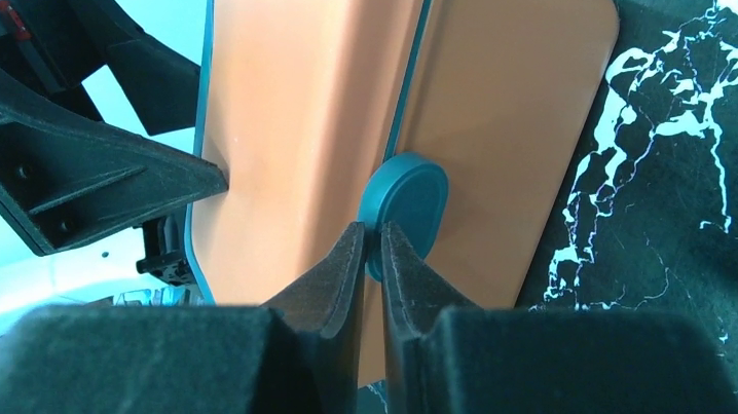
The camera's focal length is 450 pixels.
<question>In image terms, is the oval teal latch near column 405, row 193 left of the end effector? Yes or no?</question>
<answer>no</answer>
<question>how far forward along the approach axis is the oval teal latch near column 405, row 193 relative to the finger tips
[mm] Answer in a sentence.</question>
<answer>Depth-wise, along the approach, the oval teal latch near column 405, row 193 lies in front of the fingers by 8 millimeters.</answer>
